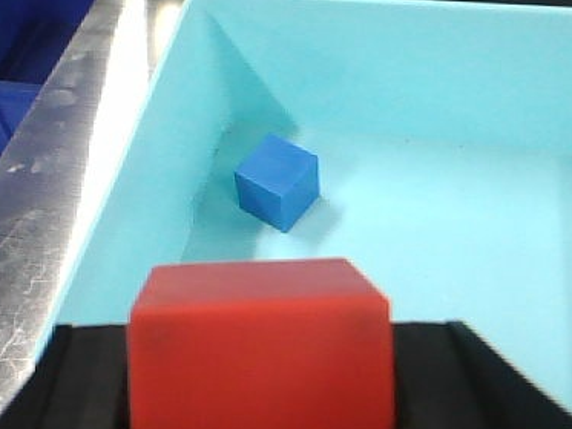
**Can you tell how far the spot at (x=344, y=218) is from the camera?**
16.8 inches.

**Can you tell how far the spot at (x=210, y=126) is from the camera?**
17.7 inches.

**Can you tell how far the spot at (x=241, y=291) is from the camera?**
3.9 inches.

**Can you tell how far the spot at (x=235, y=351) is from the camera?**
3.7 inches.

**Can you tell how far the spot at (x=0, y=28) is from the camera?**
42.4 inches.

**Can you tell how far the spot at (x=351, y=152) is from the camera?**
17.9 inches.

